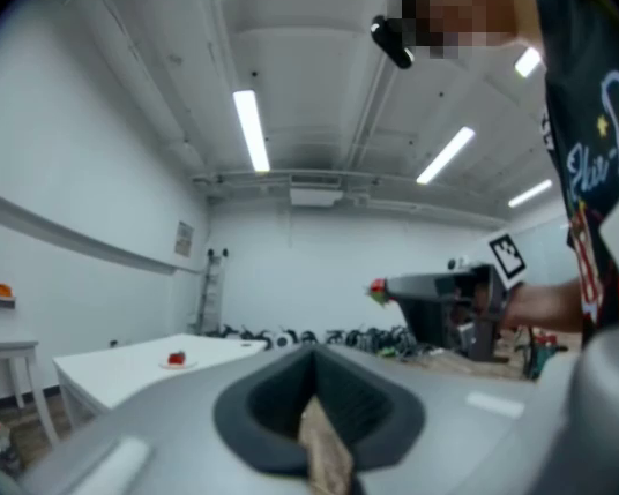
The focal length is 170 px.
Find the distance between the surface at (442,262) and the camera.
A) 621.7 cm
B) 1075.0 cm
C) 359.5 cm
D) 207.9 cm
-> C)
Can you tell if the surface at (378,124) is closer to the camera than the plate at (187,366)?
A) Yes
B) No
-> B)
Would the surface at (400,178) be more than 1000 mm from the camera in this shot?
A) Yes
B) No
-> A)
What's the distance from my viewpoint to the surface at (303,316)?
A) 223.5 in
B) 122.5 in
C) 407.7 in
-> B)
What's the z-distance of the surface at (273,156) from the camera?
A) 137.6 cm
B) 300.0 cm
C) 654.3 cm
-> B)
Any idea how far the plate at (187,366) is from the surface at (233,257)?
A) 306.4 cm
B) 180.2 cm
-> A)
